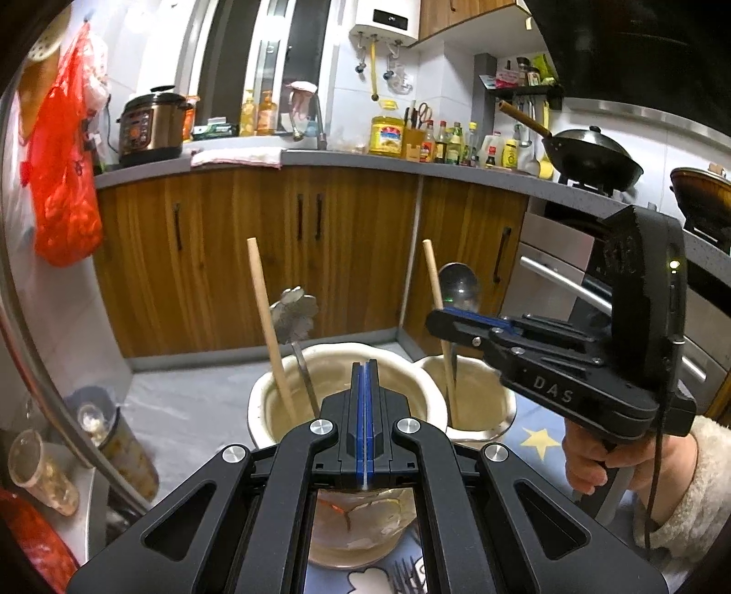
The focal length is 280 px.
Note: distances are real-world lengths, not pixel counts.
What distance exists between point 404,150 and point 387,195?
1.634 feet

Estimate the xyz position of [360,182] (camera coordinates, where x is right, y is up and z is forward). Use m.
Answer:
(-0.020, 0.398, 0.873)

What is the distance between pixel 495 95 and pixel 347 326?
4.427ft

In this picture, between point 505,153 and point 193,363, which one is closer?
point 193,363

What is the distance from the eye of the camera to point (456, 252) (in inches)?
32.81

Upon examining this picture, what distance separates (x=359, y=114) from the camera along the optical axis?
1.20m

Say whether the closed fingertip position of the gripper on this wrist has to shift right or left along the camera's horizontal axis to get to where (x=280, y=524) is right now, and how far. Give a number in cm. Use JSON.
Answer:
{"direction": "left", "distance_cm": 1.8}

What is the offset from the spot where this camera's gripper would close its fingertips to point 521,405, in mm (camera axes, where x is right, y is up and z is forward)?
(196, -96, 169)

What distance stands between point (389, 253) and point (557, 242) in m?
0.64

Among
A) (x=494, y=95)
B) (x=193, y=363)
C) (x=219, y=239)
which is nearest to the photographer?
(x=219, y=239)

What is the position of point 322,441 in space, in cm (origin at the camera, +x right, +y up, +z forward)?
(-1.3, -4.1, 7.5)

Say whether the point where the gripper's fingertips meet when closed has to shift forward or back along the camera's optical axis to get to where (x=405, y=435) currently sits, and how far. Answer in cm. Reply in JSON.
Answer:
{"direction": "back", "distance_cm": 5.5}

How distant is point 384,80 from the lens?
116.0 centimetres

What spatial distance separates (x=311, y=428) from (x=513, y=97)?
1.52 m

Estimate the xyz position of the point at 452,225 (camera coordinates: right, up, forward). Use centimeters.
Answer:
(27.0, 24.4, 83.5)

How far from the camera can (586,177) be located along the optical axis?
583 millimetres

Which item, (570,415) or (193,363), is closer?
(570,415)

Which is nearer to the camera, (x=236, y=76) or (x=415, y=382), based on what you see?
(x=415, y=382)

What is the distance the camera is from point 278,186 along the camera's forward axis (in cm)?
78.4

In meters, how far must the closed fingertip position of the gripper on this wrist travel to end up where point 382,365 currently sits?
0.01

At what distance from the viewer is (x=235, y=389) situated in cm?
92.5

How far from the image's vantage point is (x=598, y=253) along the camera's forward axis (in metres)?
0.41

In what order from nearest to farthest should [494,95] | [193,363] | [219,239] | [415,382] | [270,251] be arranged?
[415,382]
[219,239]
[270,251]
[193,363]
[494,95]

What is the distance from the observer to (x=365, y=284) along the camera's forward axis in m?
1.07

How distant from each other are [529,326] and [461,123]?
1424 mm

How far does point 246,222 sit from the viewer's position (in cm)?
79.5

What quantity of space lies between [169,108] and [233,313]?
2.601 feet
